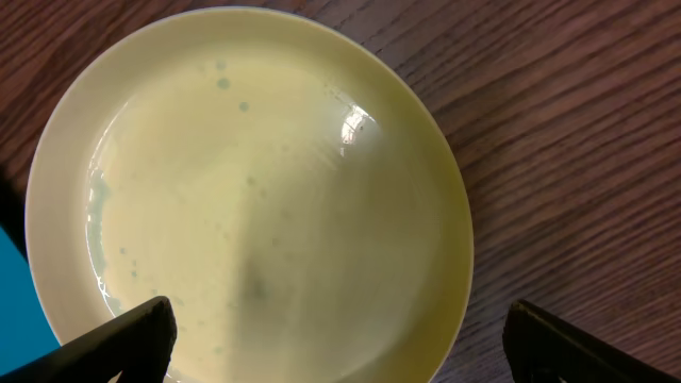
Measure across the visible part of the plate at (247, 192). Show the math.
Real size ≈ 17.8 cm
Opposite edges: (28, 195), (465, 195)
Size in pixels = 465 - 28 = 437 px
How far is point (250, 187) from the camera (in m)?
0.159
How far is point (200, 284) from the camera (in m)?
0.168
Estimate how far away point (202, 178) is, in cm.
16.0
